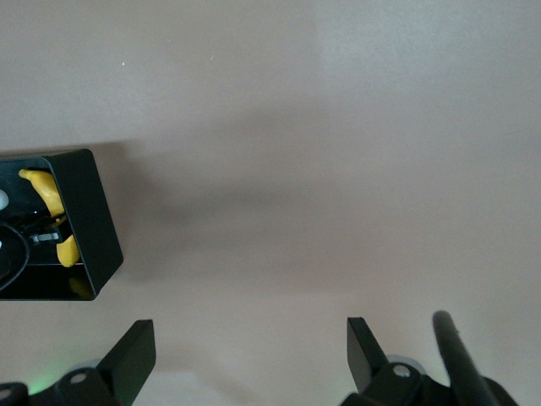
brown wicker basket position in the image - Brown wicker basket not visible
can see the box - Yes
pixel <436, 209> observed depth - 49.6 cm
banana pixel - <46, 193>
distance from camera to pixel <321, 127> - 47.7 cm
